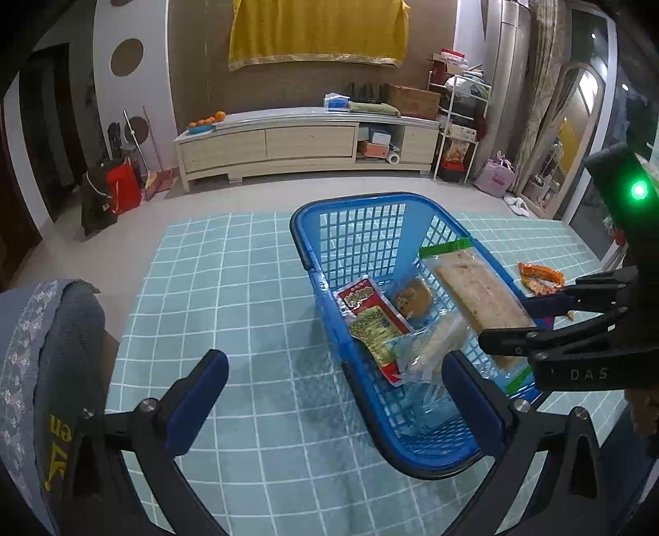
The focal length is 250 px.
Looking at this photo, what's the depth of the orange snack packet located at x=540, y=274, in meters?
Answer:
Roughly 0.360 meters.
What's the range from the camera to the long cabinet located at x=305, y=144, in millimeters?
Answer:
I'd say 1329 millimeters.
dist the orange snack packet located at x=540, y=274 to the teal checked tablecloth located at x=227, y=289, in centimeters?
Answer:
That's roughly 54.4 centimeters.
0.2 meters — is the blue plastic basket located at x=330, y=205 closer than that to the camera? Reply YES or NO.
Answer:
NO
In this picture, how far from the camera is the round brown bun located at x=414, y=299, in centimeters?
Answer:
The depth is 29.7 centimeters.
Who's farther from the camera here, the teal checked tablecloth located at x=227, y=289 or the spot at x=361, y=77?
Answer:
It's the spot at x=361, y=77.
